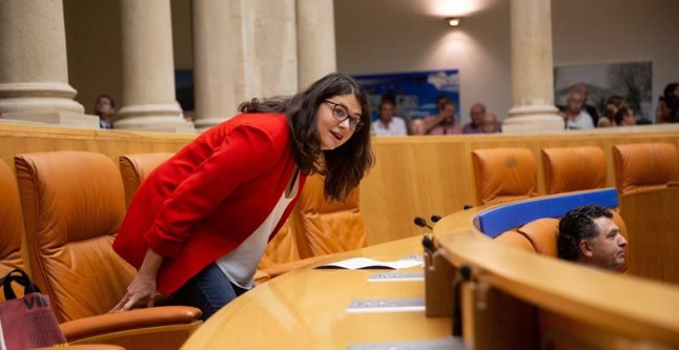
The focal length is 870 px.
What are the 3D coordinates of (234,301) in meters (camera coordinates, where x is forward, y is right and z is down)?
(2.26, -0.27, 0.33)

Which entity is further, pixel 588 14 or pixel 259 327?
pixel 588 14

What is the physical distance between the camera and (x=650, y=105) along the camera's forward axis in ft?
38.0

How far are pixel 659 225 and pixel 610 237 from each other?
3.34 meters

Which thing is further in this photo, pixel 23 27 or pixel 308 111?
pixel 23 27

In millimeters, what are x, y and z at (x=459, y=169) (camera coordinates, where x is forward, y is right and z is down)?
(7019, 975, -43)

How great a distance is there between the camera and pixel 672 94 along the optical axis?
9.54 meters

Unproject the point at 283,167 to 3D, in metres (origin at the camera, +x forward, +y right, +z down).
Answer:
(2.79, -0.18, -0.02)

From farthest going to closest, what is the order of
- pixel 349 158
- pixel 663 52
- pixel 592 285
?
pixel 663 52 > pixel 349 158 > pixel 592 285

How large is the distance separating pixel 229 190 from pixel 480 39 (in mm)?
9834

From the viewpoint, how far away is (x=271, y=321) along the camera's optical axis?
199cm

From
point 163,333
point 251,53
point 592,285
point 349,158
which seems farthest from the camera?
point 251,53

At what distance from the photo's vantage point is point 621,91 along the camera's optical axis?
1148 cm

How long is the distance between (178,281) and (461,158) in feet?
15.2

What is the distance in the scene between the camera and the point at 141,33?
18.6 feet

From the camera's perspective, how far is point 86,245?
9.66 feet

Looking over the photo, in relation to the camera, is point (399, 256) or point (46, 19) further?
point (46, 19)

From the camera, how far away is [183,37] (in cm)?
1189

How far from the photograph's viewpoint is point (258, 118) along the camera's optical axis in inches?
108

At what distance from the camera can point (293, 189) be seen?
118 inches

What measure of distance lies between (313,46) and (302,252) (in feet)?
10.5

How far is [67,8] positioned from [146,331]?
10359mm

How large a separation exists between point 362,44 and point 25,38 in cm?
825
